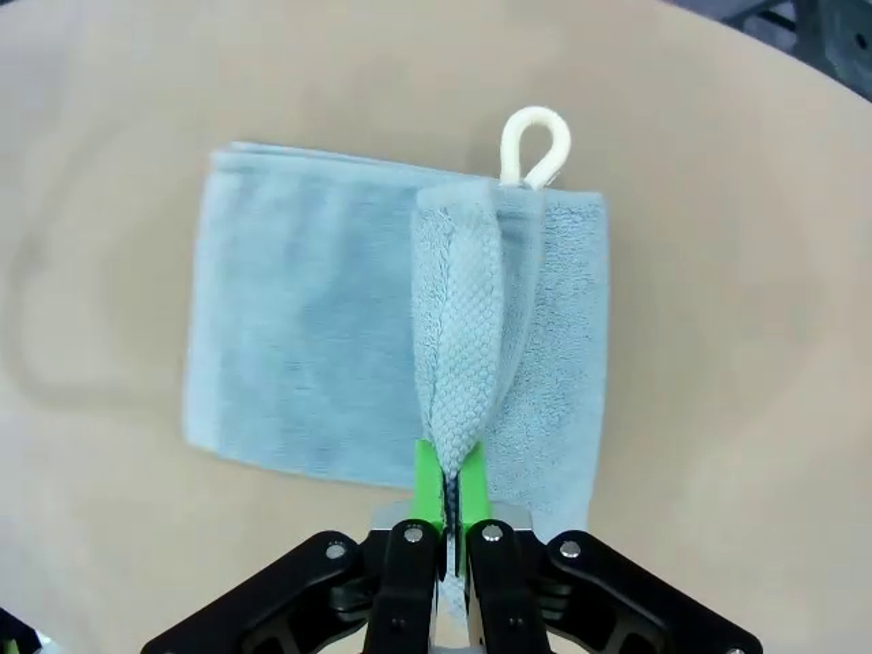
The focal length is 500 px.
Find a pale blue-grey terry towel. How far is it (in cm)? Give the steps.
Position in the image: (304, 350)
Opposite edges: (377, 482), (425, 170)
Size in the image = √((425 − 377)² + (482 − 170)²) = 316 px
Physical size ≈ 17.0 cm
Distance = focal length × physical size / size in the image = 500 × 17.0 / 316 = 26.9 cm
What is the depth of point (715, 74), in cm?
21.7
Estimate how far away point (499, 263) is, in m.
0.127
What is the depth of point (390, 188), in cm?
23.7
